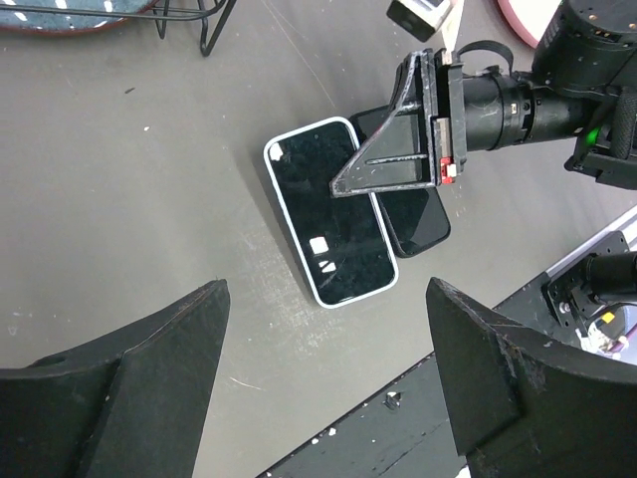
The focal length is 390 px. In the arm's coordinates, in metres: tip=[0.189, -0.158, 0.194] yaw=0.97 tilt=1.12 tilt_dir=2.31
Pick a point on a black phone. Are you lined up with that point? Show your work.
Black phone: pixel (416, 221)
Spot straight below the gripper: (228, 303)
Offset right in the picture ≈ 0.181 m
Offset up in the picture ≈ 0.086 m
Picture right, in the arm's axes = (cos(yaw), sin(yaw)) = (cos(0.97), sin(0.97)) = (0.565, 0.825)
Picture up, in the arm's axes = (-sin(yaw), cos(yaw)) = (-0.825, 0.565)
Move = offset right * picture right + offset up * picture up = 0.181 * (0.565, 0.825) + 0.086 * (-0.825, 0.565) = (0.031, 0.198) m
Goal = tip + move = (0.189, -0.158) + (0.031, 0.198) = (0.220, 0.040) m
Distance to move = sqrt(0.031^2 + 0.198^2) = 0.200 m
Lined up (within 0.02 m)? 0.200 >= 0.02, so no
